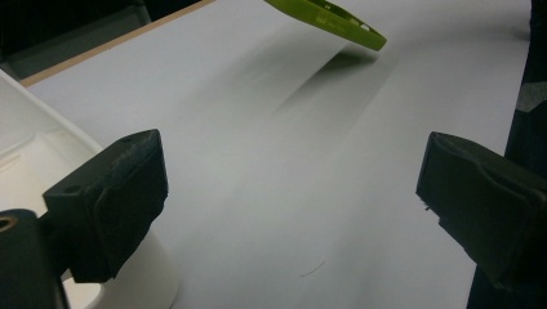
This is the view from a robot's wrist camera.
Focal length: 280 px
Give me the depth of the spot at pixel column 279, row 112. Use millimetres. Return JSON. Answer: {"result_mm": 263}
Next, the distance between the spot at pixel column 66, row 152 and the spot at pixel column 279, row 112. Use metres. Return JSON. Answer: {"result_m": 0.190}
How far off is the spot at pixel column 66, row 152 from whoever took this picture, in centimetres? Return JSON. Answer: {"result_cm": 24.1}
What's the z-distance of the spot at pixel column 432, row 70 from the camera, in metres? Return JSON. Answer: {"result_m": 0.287}
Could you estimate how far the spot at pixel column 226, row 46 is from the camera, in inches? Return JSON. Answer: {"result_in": 15.2}
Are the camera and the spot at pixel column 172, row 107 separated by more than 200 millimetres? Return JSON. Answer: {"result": true}
